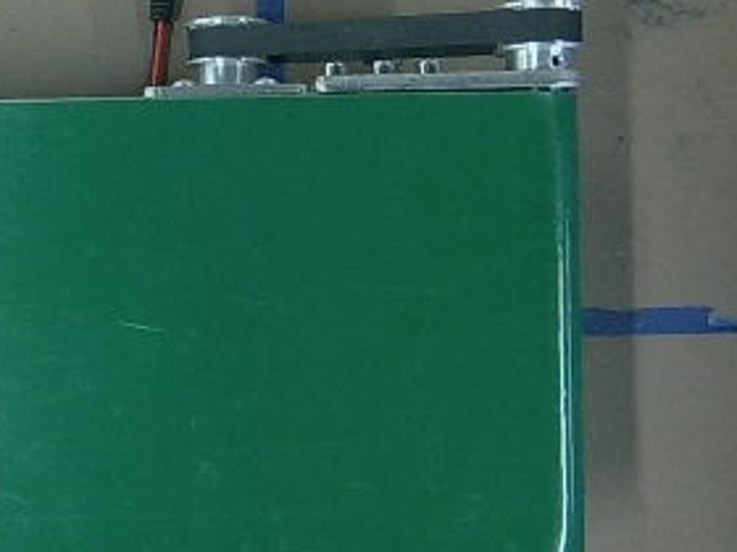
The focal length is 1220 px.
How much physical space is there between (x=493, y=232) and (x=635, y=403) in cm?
11.1

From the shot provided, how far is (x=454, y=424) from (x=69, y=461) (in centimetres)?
11.7

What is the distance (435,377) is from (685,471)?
5.02 inches

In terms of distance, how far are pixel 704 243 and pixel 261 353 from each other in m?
0.18

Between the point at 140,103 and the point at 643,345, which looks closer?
the point at 140,103

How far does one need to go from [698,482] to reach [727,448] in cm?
1.6

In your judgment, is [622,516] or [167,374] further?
[622,516]

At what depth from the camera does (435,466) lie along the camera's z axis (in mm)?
376

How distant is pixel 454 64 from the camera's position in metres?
0.40

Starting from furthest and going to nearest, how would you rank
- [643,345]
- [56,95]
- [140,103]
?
[643,345], [56,95], [140,103]

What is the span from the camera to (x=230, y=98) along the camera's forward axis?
36.3 centimetres

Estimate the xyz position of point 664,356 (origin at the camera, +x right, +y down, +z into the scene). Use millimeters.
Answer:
(105, 28, 451)

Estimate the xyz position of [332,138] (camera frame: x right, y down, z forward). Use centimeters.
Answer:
(-1.1, -4.2, 36.7)

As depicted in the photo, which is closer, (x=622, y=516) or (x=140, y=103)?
(x=140, y=103)

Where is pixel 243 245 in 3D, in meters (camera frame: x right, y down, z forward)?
(-0.038, -0.009, 0.366)

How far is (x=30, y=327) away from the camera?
36.0 centimetres

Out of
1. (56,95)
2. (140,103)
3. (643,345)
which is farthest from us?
(643,345)

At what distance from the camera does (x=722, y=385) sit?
17.87 inches

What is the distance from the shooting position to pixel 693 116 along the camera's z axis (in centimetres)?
44.8

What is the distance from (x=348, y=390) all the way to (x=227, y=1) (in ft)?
0.49

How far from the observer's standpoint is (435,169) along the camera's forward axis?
14.64 inches

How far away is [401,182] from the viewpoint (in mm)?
371

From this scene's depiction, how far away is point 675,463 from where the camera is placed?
1.487 ft
